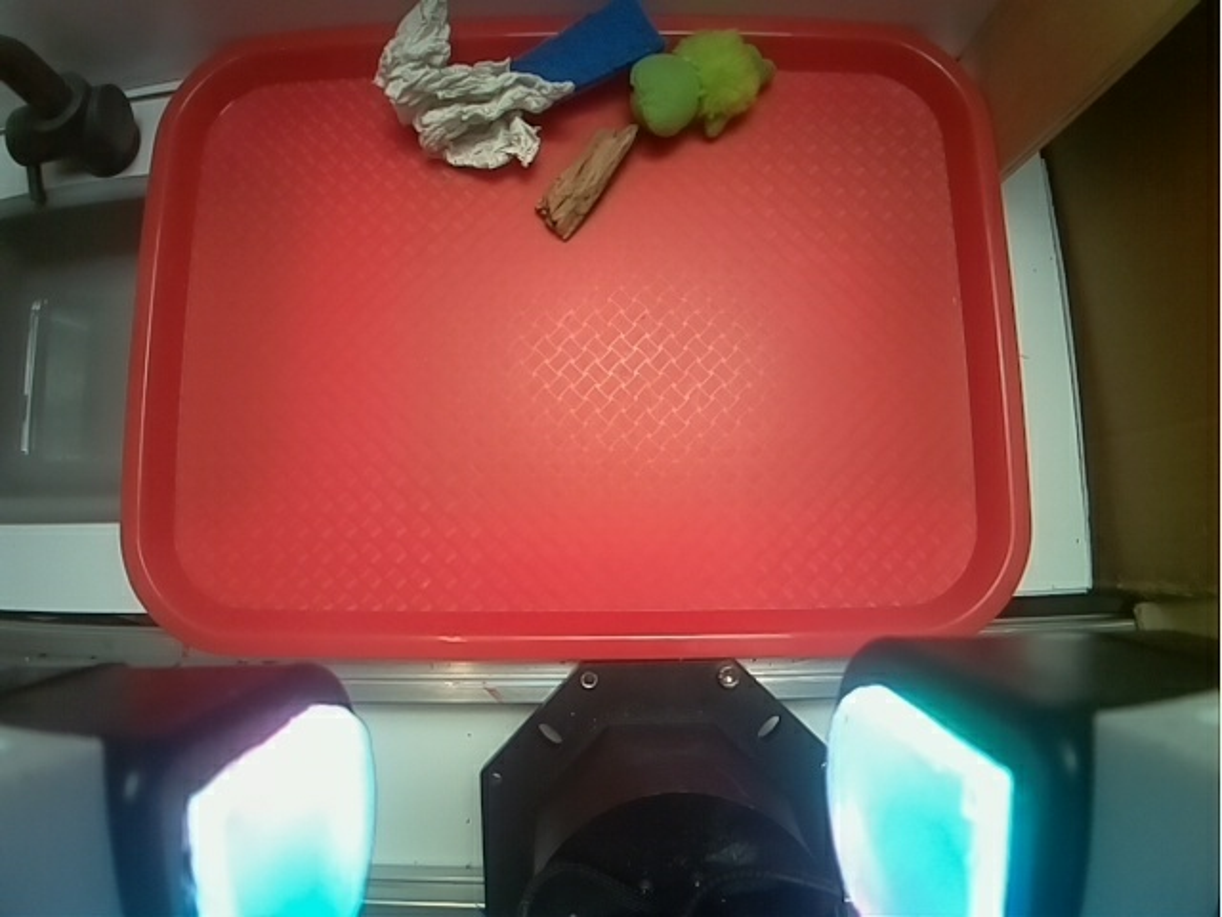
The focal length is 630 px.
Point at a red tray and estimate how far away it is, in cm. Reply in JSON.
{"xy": [571, 423], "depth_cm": 29.2}
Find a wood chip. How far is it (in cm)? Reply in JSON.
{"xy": [587, 180], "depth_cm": 28.9}
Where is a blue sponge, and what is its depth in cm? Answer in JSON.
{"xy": [590, 41], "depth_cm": 28.7}
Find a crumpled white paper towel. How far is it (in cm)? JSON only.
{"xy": [459, 94], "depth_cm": 28.4}
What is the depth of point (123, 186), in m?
0.314
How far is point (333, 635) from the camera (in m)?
0.282
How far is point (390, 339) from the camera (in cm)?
29.9
